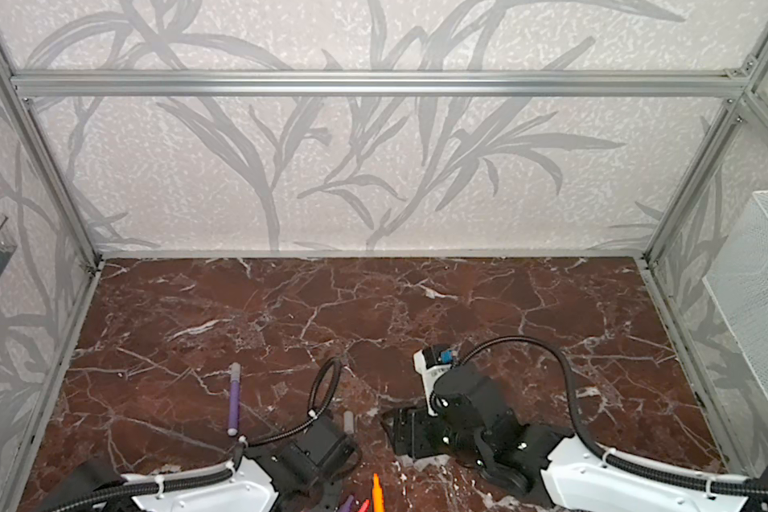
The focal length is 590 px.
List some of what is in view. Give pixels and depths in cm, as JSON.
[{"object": "purple highlighter pen", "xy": [234, 414], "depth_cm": 99.1}, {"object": "yellow orange highlighter pen", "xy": [379, 511], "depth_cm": 88.4}]
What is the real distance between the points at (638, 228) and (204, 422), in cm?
95.6
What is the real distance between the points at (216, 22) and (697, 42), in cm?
75.8
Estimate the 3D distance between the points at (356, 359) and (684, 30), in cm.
75.2
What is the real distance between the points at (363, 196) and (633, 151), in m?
0.51
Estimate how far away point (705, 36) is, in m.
0.93
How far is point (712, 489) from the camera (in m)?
0.49
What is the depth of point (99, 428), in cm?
98.8
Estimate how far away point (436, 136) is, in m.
1.07
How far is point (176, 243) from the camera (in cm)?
125.8
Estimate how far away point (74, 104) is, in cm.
101.3
